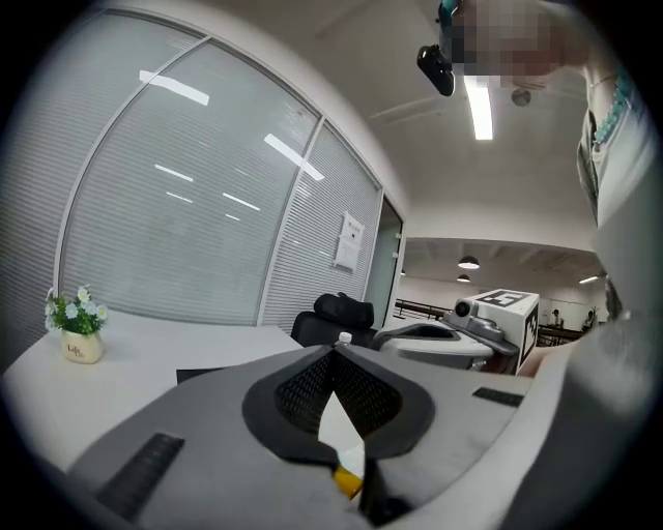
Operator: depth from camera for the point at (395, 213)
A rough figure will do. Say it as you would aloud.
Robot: eight feet
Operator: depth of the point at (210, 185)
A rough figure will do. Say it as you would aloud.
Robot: two feet
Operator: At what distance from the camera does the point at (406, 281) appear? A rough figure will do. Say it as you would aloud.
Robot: seventeen feet
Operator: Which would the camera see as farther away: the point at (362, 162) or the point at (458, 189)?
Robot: the point at (458, 189)
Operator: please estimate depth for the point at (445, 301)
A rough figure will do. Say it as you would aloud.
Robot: fourteen feet
